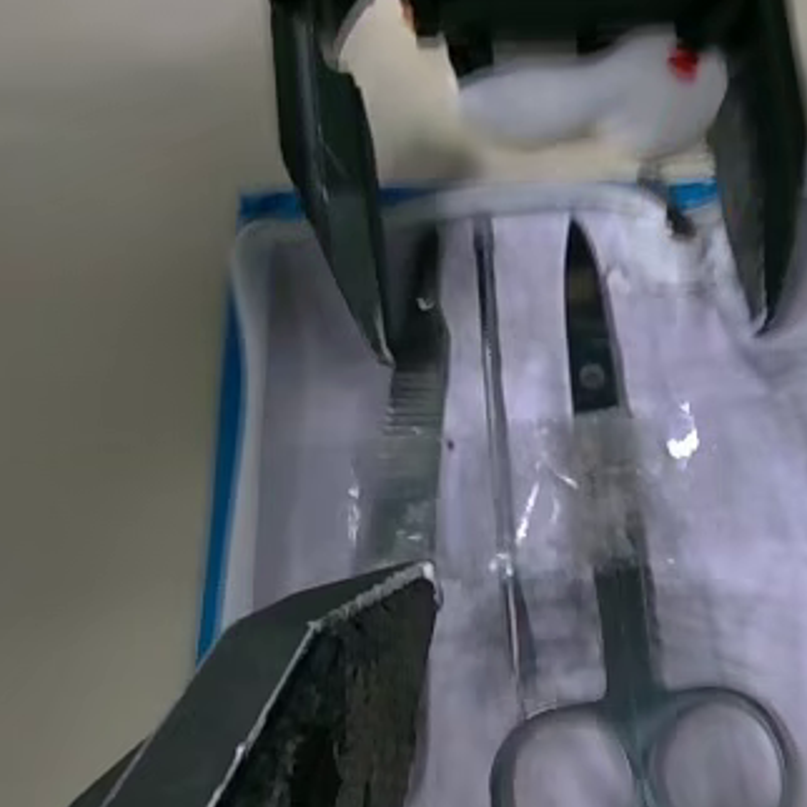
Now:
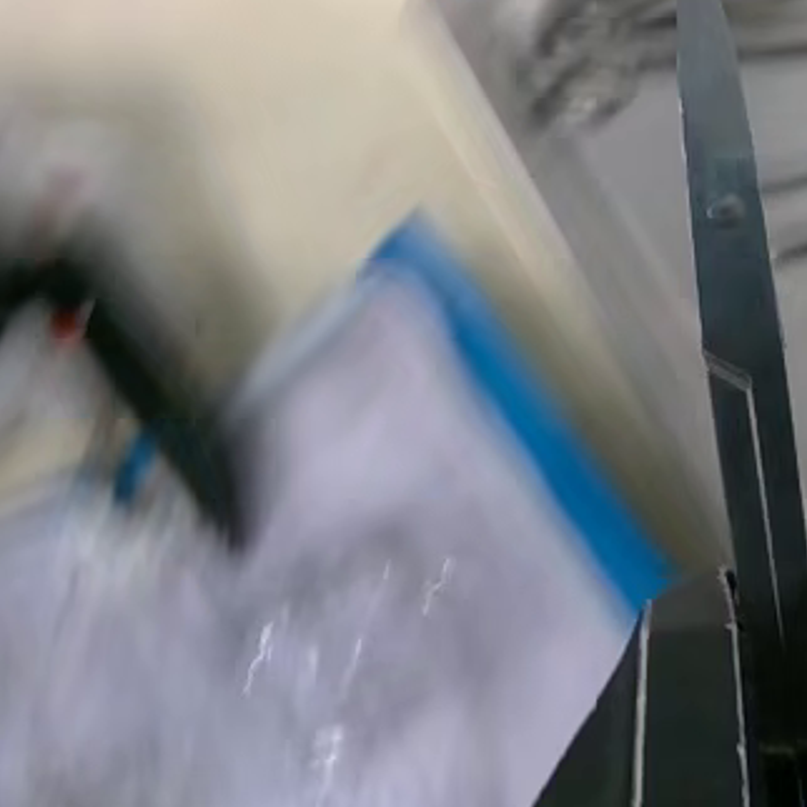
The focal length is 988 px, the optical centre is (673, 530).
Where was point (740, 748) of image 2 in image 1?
on the gripper
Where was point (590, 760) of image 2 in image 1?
on the gripper
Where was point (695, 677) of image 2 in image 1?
on the gripper
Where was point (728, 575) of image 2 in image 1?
on the gripper
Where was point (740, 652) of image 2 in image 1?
on the gripper
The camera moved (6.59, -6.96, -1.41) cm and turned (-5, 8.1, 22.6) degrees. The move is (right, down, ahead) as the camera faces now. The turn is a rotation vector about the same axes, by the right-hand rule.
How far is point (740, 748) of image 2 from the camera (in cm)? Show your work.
Same point in image 1: it moves with the camera, so can't triangulate
Estimated depth ≈ 6.5 cm
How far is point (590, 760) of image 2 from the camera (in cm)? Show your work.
Same point in image 1: it moves with the camera, so can't triangulate
Estimated depth ≈ 6.8 cm
